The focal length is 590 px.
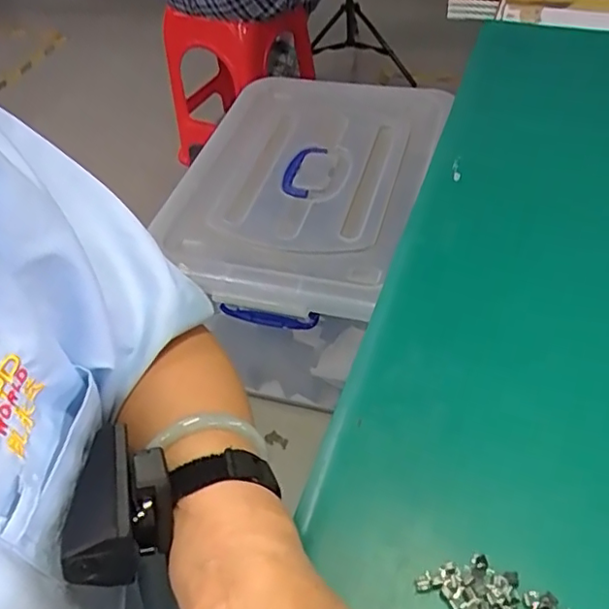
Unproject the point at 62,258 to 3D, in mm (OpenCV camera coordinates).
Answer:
(-105, -20, 257)

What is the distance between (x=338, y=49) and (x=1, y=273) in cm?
218.1

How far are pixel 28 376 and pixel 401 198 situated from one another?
1047mm

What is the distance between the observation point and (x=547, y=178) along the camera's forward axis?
3.400 feet

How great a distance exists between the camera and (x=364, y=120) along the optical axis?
120.3cm

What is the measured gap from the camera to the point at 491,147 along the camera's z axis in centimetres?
104.0

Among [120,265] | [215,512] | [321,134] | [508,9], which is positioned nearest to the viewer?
[215,512]

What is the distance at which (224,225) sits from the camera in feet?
3.479

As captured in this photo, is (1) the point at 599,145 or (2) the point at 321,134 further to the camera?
(2) the point at 321,134

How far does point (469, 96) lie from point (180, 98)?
3.299 ft

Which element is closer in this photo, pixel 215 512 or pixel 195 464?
pixel 215 512

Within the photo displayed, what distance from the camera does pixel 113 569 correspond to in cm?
24.2

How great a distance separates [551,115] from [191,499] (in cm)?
83.1

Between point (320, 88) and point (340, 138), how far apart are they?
0.158 meters

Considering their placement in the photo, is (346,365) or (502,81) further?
(346,365)

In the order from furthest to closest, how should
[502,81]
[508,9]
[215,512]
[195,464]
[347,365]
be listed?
[347,365] > [502,81] > [508,9] > [195,464] > [215,512]

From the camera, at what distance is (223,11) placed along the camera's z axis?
4.699 ft

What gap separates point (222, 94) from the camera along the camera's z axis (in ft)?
6.587

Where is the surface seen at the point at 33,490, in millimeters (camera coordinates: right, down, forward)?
(-106, 72, 230)

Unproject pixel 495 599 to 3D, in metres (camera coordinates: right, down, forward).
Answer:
(0.090, 0.139, 0.278)

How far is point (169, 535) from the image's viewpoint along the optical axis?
10.23 inches

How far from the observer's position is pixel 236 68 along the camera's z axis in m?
1.539

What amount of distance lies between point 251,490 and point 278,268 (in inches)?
28.01
